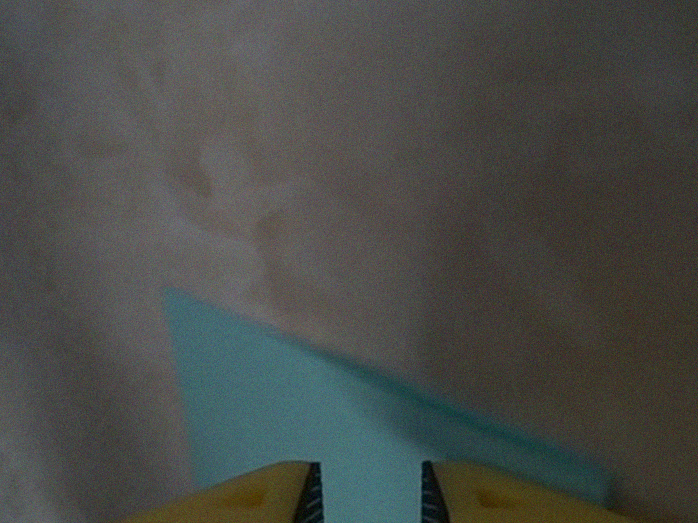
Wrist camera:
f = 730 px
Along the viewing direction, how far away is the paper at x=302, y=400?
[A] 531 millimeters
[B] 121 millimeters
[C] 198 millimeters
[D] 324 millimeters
B
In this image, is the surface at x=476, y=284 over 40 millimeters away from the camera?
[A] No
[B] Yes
B
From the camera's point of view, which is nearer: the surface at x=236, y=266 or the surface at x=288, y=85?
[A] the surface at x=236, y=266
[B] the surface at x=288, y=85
B
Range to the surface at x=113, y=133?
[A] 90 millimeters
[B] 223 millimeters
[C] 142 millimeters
C
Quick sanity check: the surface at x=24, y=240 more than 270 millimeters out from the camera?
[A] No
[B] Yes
A
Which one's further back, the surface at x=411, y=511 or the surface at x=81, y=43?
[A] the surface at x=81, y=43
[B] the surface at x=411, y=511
A
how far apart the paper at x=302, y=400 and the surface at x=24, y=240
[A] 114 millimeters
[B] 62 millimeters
A
